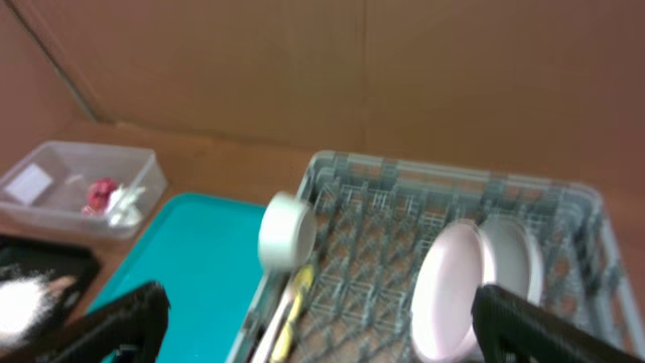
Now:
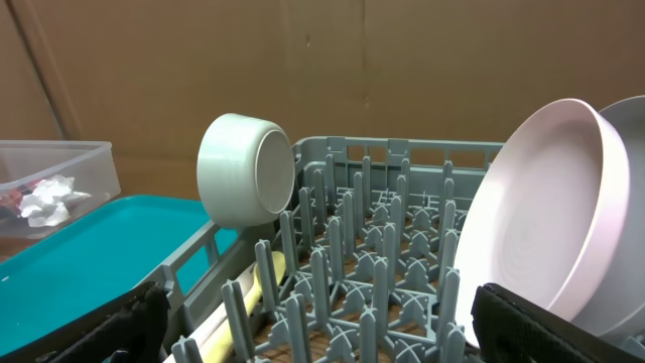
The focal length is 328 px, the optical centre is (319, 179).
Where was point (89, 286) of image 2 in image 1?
[186, 284]
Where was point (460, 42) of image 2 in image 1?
[449, 75]
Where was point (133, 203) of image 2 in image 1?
[184, 199]
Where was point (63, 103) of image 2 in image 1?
[76, 75]
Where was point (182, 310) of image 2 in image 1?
[262, 321]
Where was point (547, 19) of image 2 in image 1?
[523, 67]
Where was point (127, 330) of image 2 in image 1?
on the gripper
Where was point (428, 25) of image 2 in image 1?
[423, 58]
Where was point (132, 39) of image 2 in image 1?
[139, 32]
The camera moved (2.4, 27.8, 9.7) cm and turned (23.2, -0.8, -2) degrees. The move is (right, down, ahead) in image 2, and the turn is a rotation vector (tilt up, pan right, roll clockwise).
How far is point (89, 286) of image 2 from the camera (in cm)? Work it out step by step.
Same point in image 1: (186, 284)
Lens distortion: small
Without the rotation = (186, 284) rotated by (-23.2, 0.8, 2) degrees = (151, 455)
Shift in y = 455 - 286 = 169 px
Pixels from centre = 455 - 179 = 276 px
Depth = (focal length × move down - pixels from centre × move ahead) / shift = (328 × 27.8 - 276 × 9.7) / 169 = (9118.4 - 2677.2) / 169 = 6441.2 / 169 = 38.1 cm
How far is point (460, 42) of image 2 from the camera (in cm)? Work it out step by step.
Same point in image 1: (449, 75)
Lens distortion: small
Without the rotation = (449, 75) rotated by (-23.2, 0.8, 2) degrees = (450, 215)
Shift in y = 215 - 42 = 173 px
Pixels from centre = 215 - 179 = 36 px
Depth = (focal length × move down - pixels from centre × move ahead) / shift = (328 × 27.8 - 36 × 9.7) / 173 = (9118.4 - 349.2) / 173 = 8769.2 / 173 = 50.7 cm
